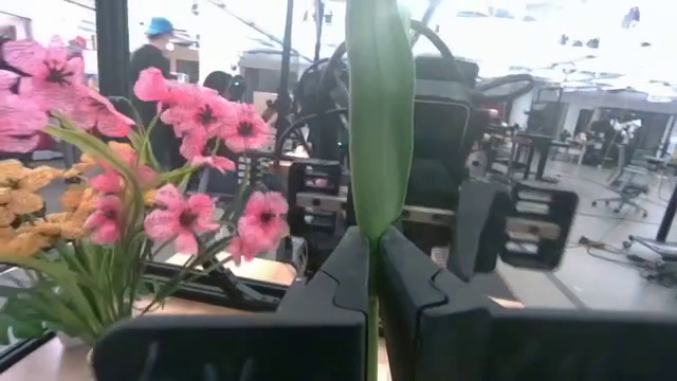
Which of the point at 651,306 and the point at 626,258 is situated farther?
the point at 626,258

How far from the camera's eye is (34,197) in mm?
212

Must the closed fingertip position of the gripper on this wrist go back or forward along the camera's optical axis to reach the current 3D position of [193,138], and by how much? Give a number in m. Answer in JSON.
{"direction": "forward", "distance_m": 0.092}

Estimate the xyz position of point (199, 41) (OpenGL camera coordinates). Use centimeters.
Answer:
(-169.5, 179.7, -416.4)

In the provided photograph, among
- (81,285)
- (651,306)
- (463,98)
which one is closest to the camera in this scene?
(463,98)

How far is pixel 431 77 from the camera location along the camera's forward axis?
263mm

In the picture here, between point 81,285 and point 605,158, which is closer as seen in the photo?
point 81,285

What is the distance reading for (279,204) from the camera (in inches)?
9.00

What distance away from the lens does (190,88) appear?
0.653ft

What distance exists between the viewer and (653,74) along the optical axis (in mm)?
4083

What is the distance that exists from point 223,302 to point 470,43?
4833 mm

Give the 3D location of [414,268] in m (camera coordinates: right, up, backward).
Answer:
(0.017, -0.018, -0.077)

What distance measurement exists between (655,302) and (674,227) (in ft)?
3.958

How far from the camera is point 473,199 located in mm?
205

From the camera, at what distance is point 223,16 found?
4.070 metres

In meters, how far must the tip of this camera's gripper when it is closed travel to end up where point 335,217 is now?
0.135

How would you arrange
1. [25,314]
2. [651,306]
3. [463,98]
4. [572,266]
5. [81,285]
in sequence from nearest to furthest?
[463,98] < [81,285] < [25,314] < [651,306] < [572,266]

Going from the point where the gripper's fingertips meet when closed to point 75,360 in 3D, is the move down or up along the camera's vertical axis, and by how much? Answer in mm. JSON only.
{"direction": "down", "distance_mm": 205}

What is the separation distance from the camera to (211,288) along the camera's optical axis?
0.602m

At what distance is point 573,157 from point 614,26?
5.412 feet

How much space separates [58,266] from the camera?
24.6 centimetres

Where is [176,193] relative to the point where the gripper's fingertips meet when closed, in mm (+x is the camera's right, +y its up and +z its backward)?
(-92, 16, -63)

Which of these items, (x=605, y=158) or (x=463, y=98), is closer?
(x=463, y=98)

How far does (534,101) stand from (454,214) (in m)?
5.329

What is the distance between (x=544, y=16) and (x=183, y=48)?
454.5 cm

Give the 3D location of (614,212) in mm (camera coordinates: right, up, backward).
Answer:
(3164, -269, -3882)

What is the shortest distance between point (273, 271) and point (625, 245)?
382.8 centimetres
